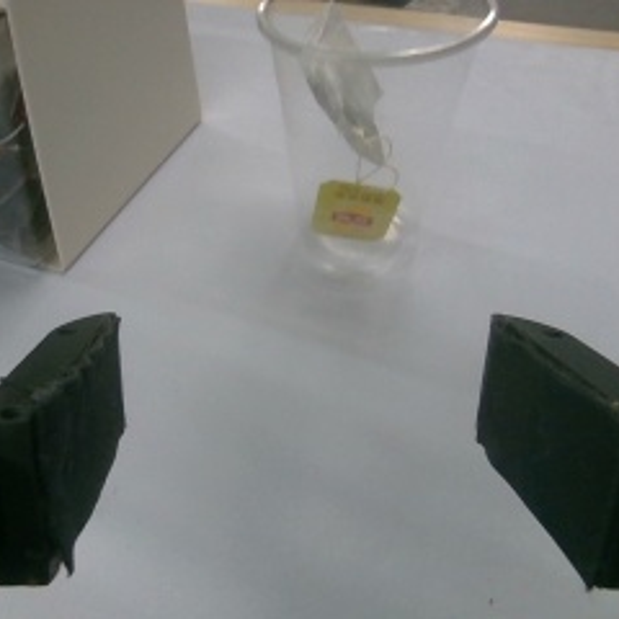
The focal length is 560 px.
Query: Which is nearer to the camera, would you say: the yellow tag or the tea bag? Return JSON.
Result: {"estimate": "tea bag"}
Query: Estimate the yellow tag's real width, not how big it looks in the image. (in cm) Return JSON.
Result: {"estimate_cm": 2.7}
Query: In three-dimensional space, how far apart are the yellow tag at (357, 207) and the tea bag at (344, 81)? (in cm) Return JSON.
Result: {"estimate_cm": 4.9}
